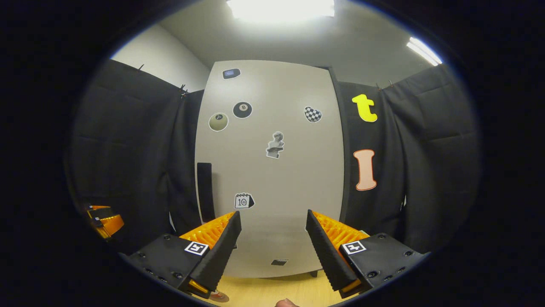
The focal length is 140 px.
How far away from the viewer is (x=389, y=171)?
637 mm

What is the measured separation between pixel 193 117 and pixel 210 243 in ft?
3.361

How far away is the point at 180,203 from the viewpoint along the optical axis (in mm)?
730

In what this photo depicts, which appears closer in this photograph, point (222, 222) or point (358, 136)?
point (222, 222)

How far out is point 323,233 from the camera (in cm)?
9.4

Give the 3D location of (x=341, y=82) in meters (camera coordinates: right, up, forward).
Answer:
(0.524, 0.642, 0.807)

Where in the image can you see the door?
[272,170]

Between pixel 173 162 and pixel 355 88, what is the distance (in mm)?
1503

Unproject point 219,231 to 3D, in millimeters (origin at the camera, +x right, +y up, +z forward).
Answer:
(-49, -77, 100)

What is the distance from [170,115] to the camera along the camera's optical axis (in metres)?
0.806

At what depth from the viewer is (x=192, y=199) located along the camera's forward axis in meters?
0.735

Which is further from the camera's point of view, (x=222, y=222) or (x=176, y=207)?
(x=176, y=207)

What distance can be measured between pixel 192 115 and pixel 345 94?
3.740 ft

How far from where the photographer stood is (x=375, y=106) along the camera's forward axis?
73.1 centimetres

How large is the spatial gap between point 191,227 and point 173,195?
0.960 ft

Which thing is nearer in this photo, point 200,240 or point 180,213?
point 200,240

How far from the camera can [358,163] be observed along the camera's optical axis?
2.358ft

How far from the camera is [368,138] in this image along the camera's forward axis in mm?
725
